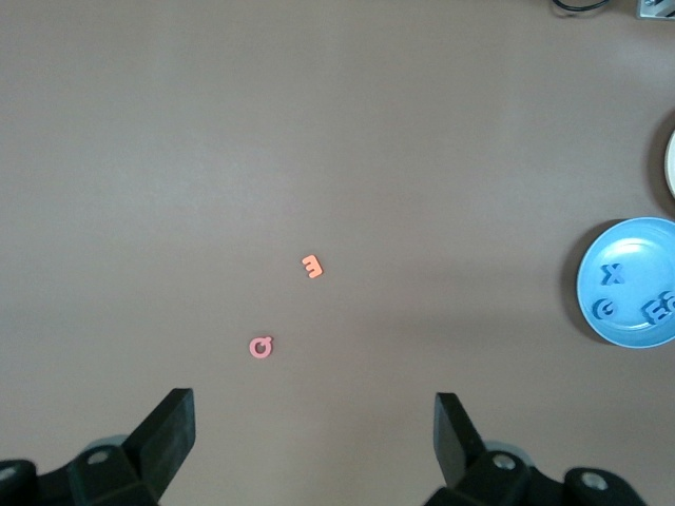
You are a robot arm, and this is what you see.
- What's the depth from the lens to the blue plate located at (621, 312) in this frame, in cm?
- 62.6 centimetres.
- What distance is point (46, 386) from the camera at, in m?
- 0.637 metres.
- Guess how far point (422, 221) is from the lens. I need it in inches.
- 24.5 inches.
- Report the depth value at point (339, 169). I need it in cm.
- 61.5 centimetres.
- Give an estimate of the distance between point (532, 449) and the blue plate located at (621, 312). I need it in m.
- 0.258 metres.
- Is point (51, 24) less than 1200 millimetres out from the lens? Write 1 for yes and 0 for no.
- 1
